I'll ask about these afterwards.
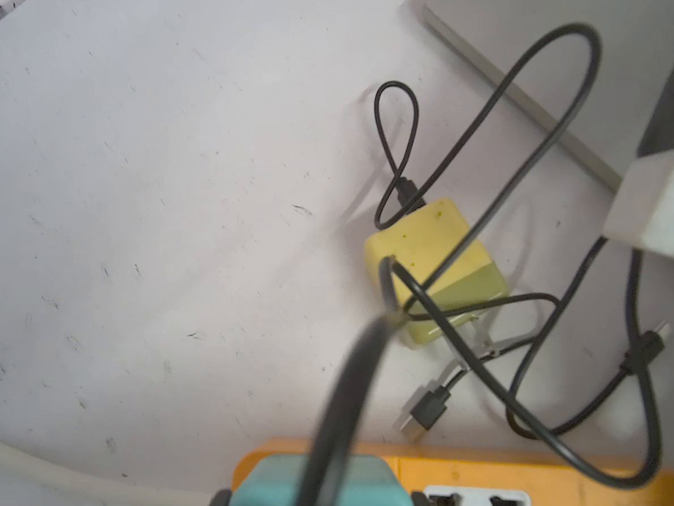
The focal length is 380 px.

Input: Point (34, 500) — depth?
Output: 14.6cm
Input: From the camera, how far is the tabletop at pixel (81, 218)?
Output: 18.6cm
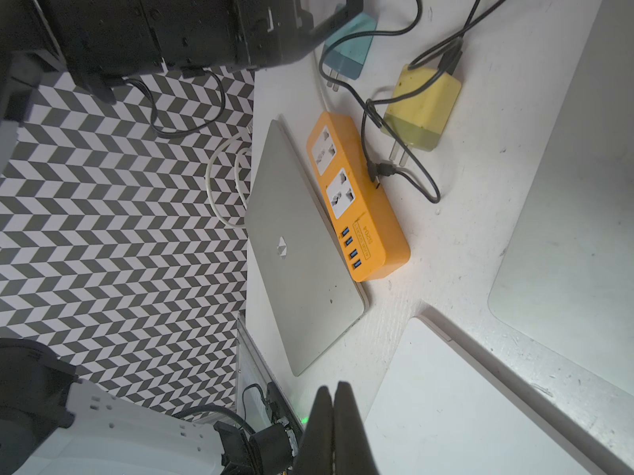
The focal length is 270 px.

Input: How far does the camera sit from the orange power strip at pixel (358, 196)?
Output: 23.4cm
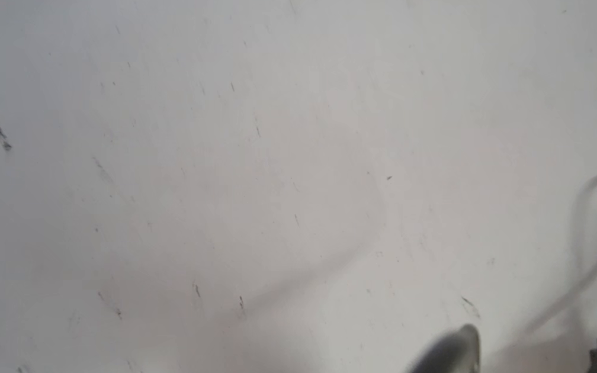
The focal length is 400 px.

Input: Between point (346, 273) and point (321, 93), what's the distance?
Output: 6.3cm
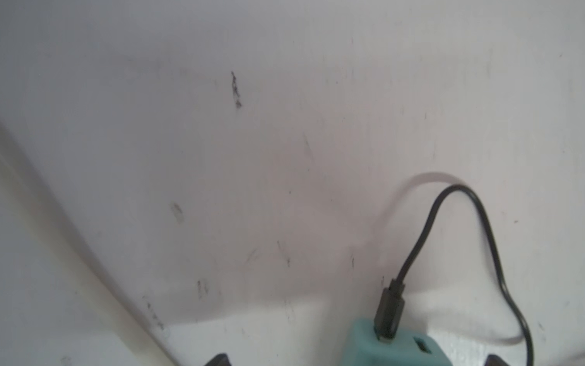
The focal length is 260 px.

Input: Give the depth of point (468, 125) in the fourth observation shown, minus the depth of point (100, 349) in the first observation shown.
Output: -5.4cm
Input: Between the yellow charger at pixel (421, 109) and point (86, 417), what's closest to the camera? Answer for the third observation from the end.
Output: the yellow charger at pixel (421, 109)
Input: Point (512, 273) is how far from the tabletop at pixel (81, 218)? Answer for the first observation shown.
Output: 21.0cm
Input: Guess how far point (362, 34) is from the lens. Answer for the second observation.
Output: 24.4cm
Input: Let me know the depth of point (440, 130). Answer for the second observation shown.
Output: 19.4cm
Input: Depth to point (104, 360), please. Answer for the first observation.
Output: 16.4cm
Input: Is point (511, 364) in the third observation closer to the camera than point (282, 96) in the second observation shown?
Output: yes
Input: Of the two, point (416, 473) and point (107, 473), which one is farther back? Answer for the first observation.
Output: point (107, 473)
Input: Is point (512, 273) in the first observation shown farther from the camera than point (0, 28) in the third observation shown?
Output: yes
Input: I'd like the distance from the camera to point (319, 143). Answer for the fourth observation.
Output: 11.9cm
